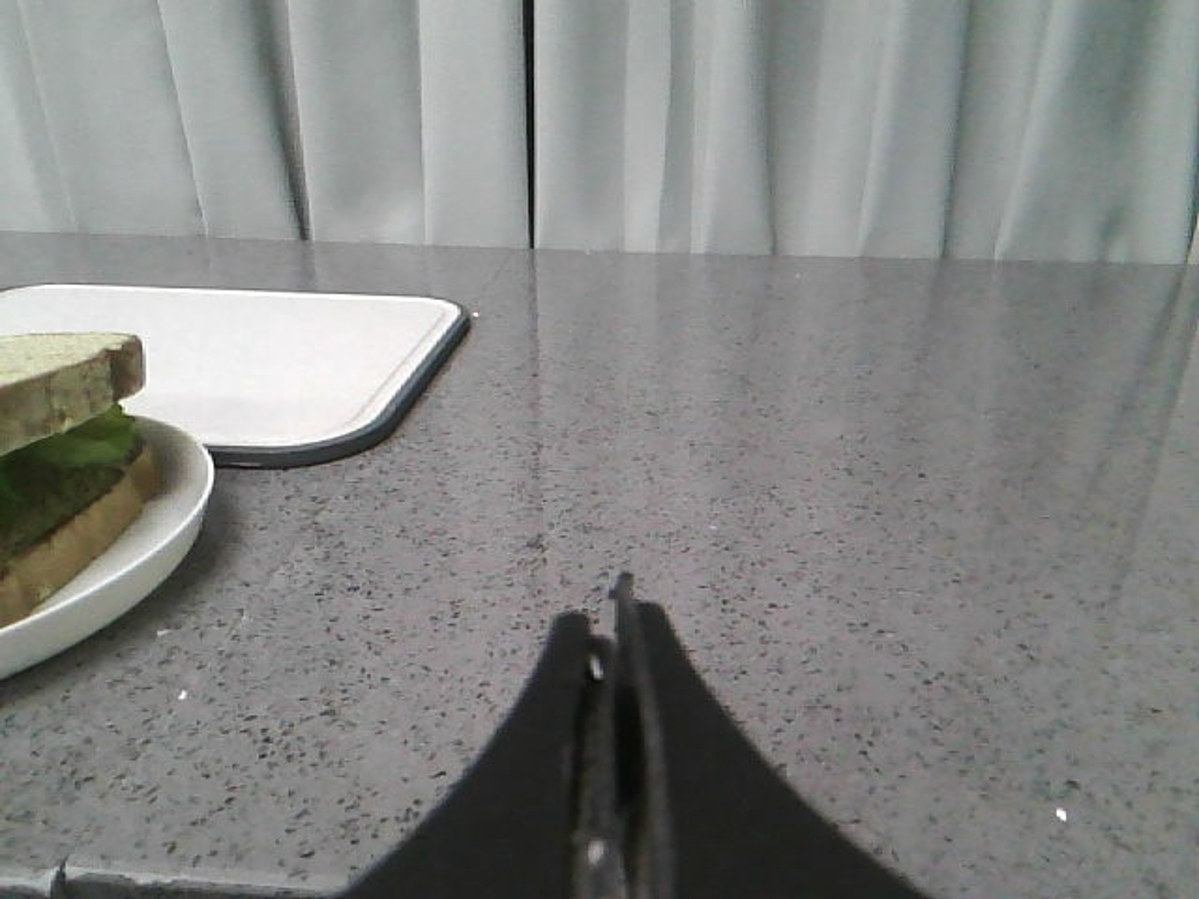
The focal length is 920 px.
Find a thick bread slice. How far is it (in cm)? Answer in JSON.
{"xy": [44, 570], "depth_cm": 28.5}
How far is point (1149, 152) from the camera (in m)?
0.701
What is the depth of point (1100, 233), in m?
0.736
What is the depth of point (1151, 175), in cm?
70.7
